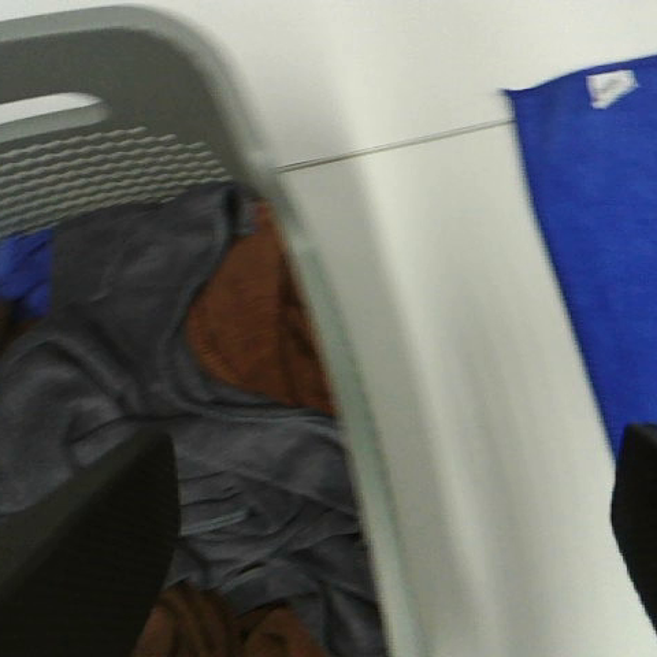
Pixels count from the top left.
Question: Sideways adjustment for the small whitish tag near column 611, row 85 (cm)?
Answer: It comes to 14.6 cm to the right.

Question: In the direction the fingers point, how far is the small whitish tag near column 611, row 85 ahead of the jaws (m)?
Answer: 0.360 m from the fingertips.

